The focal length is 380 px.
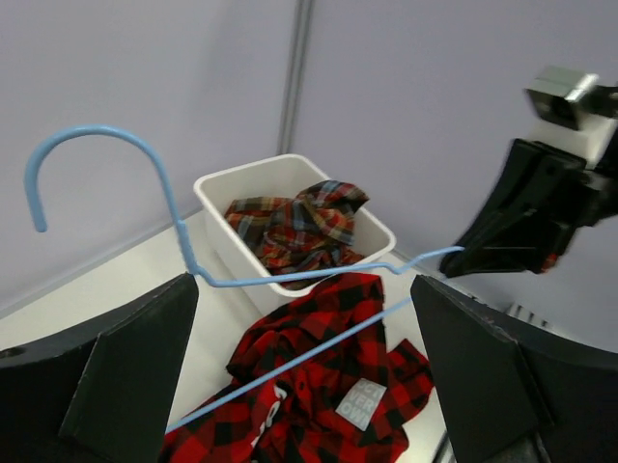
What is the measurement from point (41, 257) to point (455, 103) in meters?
0.847

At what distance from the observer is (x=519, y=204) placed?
0.301 metres

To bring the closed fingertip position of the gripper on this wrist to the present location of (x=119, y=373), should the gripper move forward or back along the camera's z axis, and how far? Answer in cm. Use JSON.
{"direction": "back", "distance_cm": 6.1}

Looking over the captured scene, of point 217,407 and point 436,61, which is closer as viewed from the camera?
point 217,407

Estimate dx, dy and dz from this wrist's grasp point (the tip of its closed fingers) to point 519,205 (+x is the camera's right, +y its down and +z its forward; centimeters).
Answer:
(17.0, -4.3, 15.1)

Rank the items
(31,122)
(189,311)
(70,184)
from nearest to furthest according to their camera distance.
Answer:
(189,311) → (31,122) → (70,184)

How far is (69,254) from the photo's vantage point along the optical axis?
0.724 meters

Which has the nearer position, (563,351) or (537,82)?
(563,351)

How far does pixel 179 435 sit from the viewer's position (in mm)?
516

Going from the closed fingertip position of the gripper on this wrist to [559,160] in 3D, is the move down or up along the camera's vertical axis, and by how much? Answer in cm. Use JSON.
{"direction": "up", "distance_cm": 7.6}

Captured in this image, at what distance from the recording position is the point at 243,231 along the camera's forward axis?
76.8 centimetres

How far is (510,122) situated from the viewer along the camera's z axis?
0.712m

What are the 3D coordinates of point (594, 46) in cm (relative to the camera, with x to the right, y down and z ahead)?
(44.8, -29.7, 58.8)

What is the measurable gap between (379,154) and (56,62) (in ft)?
2.188

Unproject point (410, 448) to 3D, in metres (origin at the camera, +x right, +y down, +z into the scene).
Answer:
(0.167, 0.354, 0.619)

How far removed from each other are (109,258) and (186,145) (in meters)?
0.293

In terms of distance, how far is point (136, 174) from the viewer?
75.0cm

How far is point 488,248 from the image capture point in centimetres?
31.2

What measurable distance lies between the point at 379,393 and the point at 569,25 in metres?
0.658

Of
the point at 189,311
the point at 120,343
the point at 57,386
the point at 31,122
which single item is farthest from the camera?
the point at 31,122

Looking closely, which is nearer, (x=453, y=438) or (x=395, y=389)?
(x=453, y=438)

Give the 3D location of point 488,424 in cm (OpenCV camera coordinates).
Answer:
(4.2, 4.5, 8.9)

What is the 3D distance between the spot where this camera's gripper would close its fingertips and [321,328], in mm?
434

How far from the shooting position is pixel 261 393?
1.686ft

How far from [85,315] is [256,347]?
13.85 inches

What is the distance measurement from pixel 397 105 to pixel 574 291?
1.816 feet

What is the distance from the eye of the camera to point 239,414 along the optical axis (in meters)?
0.541
